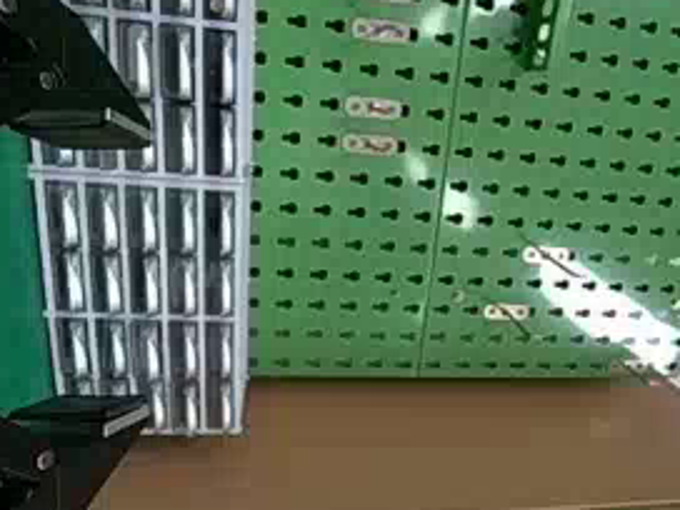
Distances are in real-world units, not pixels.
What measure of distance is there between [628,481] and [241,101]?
29.31 inches

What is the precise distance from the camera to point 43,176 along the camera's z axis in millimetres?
640

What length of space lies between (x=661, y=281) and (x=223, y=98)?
0.796 meters

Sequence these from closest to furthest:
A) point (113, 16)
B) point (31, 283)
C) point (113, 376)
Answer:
point (113, 16) → point (31, 283) → point (113, 376)

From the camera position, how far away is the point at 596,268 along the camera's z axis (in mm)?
900

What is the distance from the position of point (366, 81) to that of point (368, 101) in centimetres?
2.8

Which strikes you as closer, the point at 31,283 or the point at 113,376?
the point at 31,283

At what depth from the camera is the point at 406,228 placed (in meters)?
0.856

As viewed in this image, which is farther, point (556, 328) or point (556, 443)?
point (556, 328)

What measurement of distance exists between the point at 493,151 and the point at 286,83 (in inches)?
12.87

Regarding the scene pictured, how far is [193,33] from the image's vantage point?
60.7cm

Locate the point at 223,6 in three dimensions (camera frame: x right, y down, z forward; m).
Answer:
(-0.125, -0.271, 0.605)

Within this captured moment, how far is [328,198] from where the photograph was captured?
2.738 ft

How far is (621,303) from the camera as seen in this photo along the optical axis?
0.929 metres

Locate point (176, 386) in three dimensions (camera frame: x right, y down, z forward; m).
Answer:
(-0.218, 0.177, 0.738)

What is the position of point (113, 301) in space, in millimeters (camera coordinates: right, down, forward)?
(-279, 58, 691)

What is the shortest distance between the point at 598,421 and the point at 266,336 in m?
0.586

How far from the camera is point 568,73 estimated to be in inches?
31.27

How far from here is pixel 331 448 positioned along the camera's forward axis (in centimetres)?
79.2

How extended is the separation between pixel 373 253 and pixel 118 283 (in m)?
0.375

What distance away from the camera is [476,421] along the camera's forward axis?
0.868m

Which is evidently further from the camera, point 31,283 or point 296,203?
point 296,203

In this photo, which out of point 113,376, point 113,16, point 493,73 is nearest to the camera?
point 113,16
